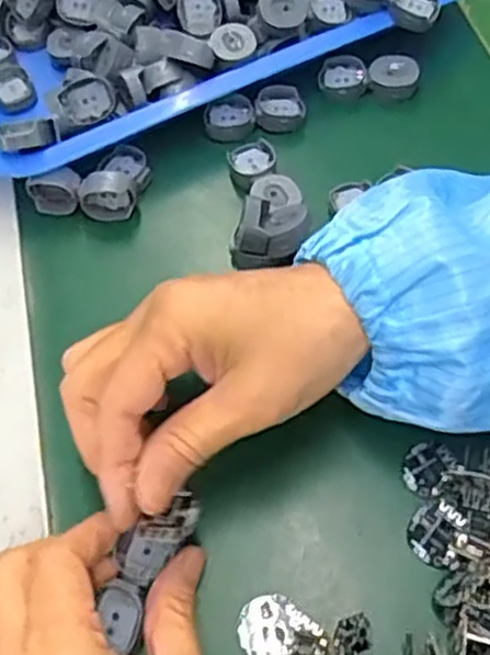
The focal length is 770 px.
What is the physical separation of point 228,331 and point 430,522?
0.121 metres

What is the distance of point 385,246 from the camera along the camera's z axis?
0.285 metres

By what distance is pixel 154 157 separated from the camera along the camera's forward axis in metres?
0.424

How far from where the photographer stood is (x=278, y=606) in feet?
1.036

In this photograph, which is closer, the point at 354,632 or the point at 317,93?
the point at 354,632

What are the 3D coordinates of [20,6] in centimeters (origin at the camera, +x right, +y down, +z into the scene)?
(-14.1, -20.1, 46.4)

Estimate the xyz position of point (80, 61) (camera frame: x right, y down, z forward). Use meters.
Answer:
(-0.098, -0.157, 0.442)

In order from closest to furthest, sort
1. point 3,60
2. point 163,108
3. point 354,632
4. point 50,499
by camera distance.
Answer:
point 354,632
point 50,499
point 163,108
point 3,60

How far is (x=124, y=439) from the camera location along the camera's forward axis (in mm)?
288

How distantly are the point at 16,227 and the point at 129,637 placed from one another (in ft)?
0.704

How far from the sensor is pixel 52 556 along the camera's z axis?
0.946 feet

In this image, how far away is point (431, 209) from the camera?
29.1cm

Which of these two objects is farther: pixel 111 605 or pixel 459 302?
pixel 111 605

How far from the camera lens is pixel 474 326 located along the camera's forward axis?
10.73 inches

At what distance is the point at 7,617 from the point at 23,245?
19.4 cm

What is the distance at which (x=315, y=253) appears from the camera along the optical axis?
308mm

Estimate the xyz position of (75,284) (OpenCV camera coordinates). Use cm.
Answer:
(-8.8, -2.3, 39.9)

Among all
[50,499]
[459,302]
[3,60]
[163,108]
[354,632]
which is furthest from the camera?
[3,60]

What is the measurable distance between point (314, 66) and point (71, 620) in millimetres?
318

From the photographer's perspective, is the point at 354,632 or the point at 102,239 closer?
the point at 354,632

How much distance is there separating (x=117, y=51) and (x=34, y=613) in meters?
0.307

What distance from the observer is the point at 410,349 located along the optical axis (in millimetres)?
282

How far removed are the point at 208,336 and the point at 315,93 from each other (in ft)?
0.718
